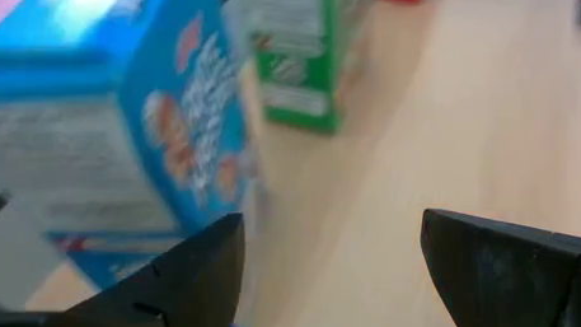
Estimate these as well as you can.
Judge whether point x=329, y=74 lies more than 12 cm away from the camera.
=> yep
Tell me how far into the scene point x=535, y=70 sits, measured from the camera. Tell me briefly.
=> About 25.1 cm.
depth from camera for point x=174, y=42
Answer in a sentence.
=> It's 9.3 cm away.
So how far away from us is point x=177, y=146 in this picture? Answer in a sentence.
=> I'd say 9.5 cm.
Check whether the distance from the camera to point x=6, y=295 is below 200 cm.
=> yep
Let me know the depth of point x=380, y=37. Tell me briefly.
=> Maybe 29.2 cm.
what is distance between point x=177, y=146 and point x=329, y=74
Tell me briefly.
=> Straight line: 11.9 cm.
